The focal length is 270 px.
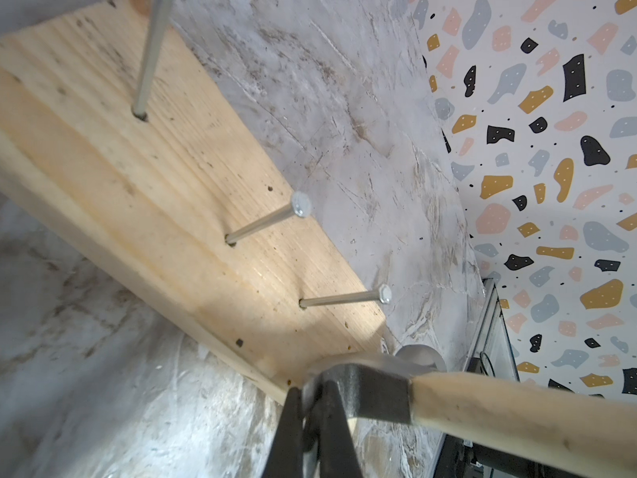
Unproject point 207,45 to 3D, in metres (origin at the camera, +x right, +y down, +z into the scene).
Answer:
(-0.067, -0.108, 0.160)

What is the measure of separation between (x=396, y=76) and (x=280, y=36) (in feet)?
0.700

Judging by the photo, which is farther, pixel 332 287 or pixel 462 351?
pixel 462 351

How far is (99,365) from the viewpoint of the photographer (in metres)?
0.100

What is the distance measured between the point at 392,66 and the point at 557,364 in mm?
640

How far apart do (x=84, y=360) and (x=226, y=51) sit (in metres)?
0.174

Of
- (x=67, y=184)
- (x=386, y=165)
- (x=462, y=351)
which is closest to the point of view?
(x=67, y=184)

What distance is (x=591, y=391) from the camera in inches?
22.14

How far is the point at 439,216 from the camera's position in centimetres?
41.3

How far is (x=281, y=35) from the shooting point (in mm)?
211

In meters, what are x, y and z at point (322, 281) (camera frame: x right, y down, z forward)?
(0.002, 0.022, 0.146)

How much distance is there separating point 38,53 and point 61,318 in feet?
0.270

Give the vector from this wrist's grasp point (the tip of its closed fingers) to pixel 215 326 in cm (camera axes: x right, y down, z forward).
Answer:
(-3.3, -2.2, 0.6)

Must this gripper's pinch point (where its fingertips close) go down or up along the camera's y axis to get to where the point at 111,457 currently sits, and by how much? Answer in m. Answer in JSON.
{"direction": "down", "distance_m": 0.028}

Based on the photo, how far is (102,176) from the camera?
80mm

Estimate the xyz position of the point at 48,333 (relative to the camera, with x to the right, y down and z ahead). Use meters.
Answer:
(-0.100, 0.033, 0.091)

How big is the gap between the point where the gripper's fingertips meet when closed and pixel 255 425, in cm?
7.6

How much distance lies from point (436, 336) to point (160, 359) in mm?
320

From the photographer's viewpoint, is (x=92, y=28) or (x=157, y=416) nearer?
(x=92, y=28)

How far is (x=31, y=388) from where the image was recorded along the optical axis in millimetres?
86

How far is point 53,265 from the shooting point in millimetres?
95

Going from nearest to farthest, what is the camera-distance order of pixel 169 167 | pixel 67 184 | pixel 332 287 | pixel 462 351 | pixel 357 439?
pixel 67 184
pixel 169 167
pixel 332 287
pixel 357 439
pixel 462 351

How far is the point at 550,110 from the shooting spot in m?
0.458

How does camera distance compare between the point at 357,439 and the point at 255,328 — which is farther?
the point at 357,439

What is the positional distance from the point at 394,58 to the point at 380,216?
22.2 cm

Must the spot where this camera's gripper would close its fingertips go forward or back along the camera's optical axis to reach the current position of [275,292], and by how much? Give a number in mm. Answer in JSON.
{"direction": "forward", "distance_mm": 29}

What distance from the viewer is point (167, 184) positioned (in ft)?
0.308
